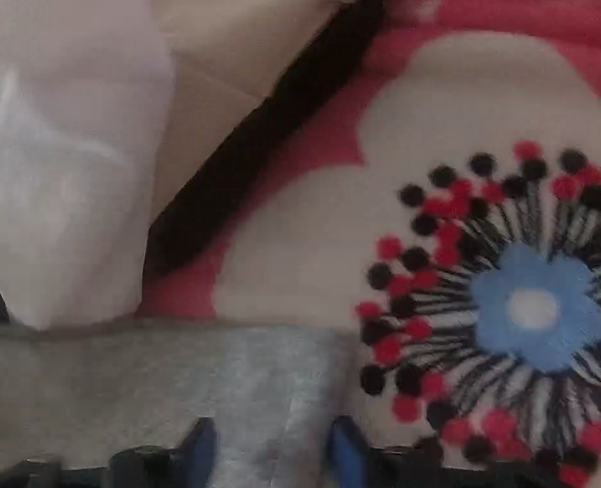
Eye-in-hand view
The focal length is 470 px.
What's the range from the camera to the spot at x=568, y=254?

~14.6cm

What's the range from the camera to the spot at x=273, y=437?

~14.4cm

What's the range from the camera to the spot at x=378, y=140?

~21.3cm

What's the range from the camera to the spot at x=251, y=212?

~23.4cm

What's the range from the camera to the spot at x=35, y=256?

~17.1cm

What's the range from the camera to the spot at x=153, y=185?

~19.4cm

